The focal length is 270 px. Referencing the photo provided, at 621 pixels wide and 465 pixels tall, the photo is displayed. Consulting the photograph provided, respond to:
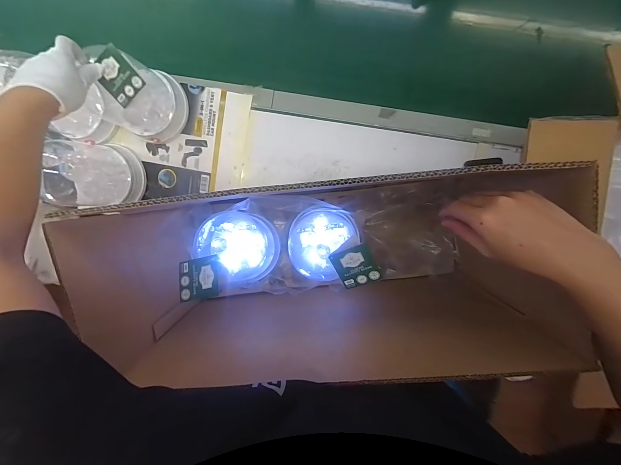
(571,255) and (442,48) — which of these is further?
(442,48)

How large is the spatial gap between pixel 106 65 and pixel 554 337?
0.746 m

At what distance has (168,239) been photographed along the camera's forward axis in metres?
0.502

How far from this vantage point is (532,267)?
258 millimetres

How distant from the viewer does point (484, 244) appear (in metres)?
0.286

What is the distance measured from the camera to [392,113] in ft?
1.982

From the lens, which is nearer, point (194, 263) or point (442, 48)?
point (194, 263)

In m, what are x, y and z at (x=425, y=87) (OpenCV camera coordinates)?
(0.398, -0.502, 0.934)

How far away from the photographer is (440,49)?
0.858 m

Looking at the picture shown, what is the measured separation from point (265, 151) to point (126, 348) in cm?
45.9

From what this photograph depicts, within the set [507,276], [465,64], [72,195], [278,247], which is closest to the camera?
[507,276]

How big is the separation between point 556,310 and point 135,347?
0.563 meters

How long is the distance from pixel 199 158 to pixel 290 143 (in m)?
0.219

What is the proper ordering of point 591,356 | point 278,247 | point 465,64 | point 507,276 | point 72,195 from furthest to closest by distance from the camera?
1. point 465,64
2. point 72,195
3. point 278,247
4. point 507,276
5. point 591,356

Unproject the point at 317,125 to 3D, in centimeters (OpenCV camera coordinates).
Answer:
(1.6, -24.1, 60.9)

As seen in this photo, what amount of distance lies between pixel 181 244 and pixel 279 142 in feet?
1.020

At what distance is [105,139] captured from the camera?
628mm

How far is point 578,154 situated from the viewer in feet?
1.501

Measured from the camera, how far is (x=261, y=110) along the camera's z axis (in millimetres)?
617

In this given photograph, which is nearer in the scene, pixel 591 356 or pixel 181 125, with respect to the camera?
pixel 591 356

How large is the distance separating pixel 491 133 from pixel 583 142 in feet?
0.566

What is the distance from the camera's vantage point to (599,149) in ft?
1.378

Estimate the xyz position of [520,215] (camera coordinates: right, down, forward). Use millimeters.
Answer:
(199, -16, 257)
